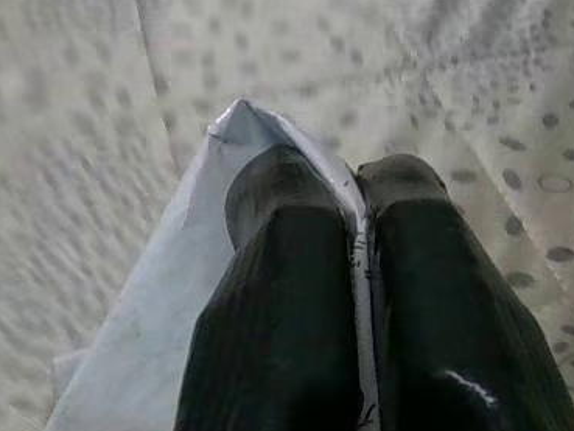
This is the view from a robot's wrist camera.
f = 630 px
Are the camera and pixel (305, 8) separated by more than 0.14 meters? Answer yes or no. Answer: yes
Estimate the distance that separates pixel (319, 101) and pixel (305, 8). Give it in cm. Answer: 5.7 centimeters
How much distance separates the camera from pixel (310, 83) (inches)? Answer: 9.2 inches
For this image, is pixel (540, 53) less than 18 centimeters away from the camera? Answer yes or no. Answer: no
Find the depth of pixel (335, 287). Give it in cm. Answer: 6.4 centimeters
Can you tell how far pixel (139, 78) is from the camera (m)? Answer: 0.233 meters
